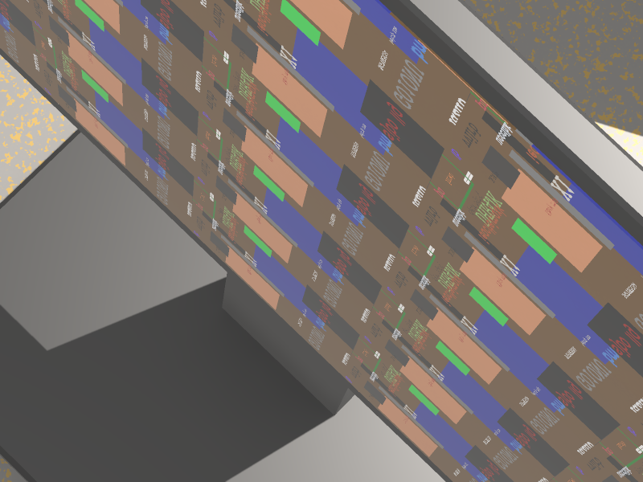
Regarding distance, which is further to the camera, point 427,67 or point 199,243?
point 199,243

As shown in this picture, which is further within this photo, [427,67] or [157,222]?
[157,222]

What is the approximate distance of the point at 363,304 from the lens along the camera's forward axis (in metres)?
0.608

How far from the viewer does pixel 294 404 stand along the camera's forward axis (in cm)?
82.0

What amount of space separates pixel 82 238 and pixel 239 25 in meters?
0.340

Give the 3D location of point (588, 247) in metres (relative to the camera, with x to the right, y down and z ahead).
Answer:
(0.049, 0.001, 0.434)

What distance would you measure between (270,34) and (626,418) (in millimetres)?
112

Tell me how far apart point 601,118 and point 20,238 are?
0.217 m

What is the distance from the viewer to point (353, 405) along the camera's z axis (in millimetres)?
822

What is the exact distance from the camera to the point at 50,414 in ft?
2.668

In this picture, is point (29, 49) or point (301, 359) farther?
point (301, 359)

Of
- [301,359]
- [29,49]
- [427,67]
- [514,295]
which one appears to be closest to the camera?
[427,67]

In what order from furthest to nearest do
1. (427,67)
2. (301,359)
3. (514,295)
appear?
(301,359) → (514,295) → (427,67)

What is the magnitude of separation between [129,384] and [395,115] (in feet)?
1.221

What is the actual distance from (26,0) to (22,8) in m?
0.013

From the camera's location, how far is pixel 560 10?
0.871 metres

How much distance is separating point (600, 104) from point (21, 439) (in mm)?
244

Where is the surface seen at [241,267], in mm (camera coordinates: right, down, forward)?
(-24, 8, 692)

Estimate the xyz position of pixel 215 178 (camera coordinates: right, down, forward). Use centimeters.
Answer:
(-2.9, -1.7, 62.8)

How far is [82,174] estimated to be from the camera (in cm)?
83.4

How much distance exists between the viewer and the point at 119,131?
67.6 centimetres

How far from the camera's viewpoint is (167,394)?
32.19 inches

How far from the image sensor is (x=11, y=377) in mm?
815
